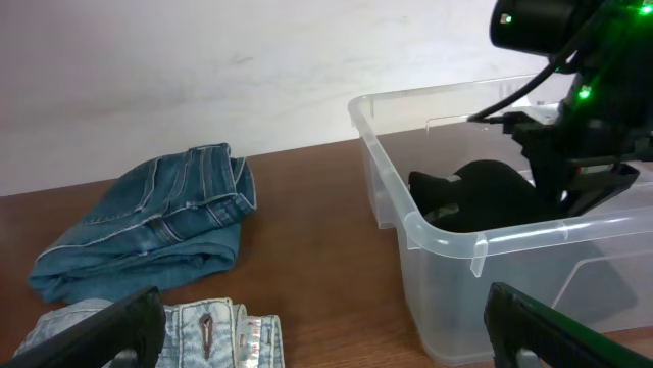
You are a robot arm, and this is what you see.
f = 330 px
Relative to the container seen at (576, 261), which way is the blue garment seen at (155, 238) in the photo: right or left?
left
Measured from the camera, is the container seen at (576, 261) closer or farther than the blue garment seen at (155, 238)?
closer
